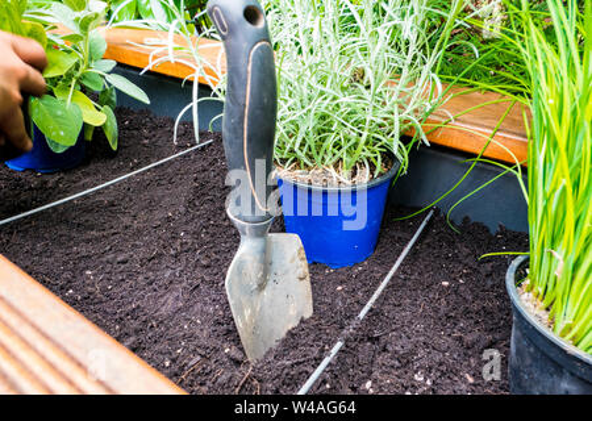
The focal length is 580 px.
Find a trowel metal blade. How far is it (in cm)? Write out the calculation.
Location: (269, 294)
Opposite edges: (250, 359), (286, 234)
Span in pixels = √((286 - 250)² + (359 - 234)²) = 130 px
True span ≈ 12.0 cm
Distance = focal length · true span / span in pixels = 580 · 12.0 / 130 = 53.5 cm
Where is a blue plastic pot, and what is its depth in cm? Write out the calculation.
Location: (336, 219)
Opposite edges: (284, 221), (382, 216)
Span in pixels = √((382 - 284)² + (221 - 216)²) = 98 px
True span ≈ 10.3 cm
Distance = focal length · true span / span in pixels = 580 · 10.3 / 98 = 61.0 cm
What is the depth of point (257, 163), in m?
0.449
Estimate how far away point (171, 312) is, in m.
0.554
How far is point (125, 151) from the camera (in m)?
0.829
